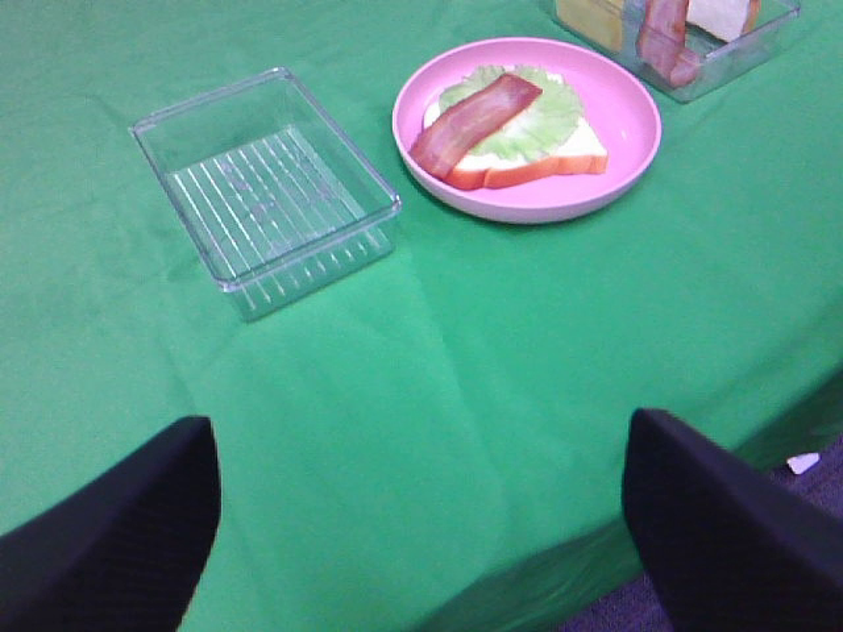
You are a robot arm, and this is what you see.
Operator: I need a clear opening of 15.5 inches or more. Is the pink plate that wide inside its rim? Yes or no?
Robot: no
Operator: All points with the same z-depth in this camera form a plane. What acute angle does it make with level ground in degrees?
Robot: roughly 35 degrees
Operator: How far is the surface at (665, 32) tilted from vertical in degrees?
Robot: roughly 4 degrees
